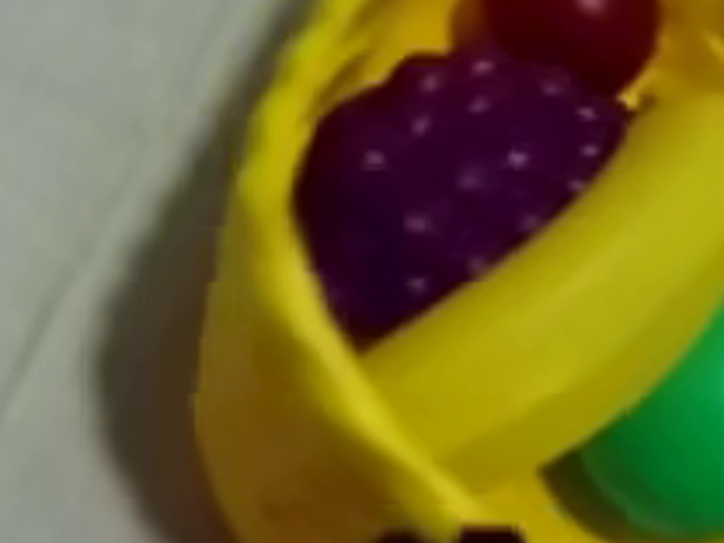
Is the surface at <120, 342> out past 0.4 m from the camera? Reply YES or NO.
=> NO
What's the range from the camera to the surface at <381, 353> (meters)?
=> 0.263 m
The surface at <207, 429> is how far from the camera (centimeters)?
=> 26.0 cm
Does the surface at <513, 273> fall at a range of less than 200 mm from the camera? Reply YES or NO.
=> NO
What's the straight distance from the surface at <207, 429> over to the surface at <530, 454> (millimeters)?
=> 63 mm
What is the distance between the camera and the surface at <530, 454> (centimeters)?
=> 26.3 cm
